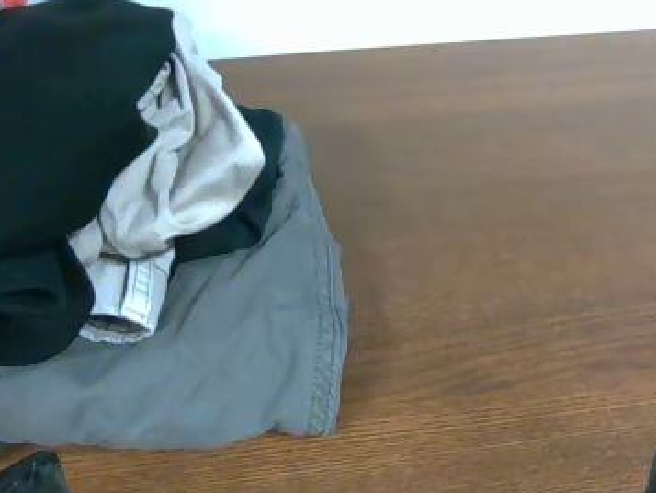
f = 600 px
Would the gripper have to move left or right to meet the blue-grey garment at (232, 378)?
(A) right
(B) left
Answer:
(B) left
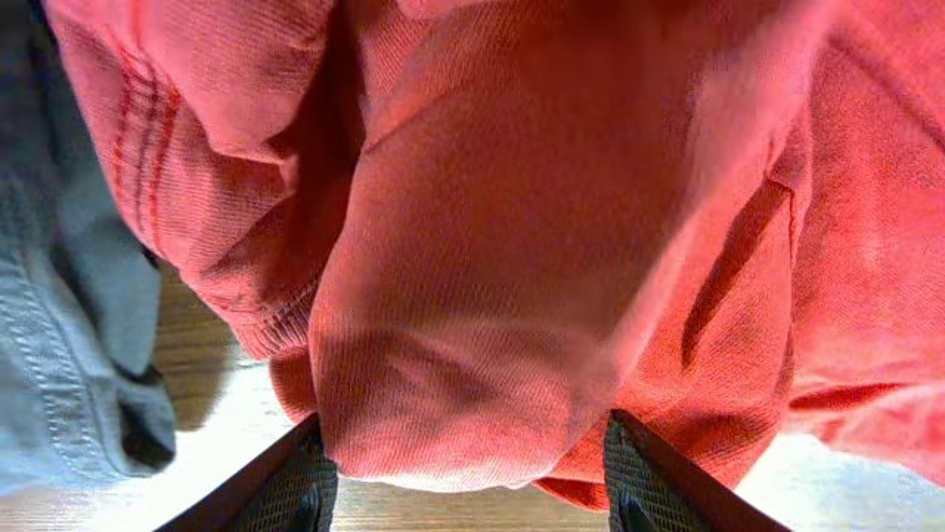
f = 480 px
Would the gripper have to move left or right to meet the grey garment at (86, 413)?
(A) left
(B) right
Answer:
(A) left
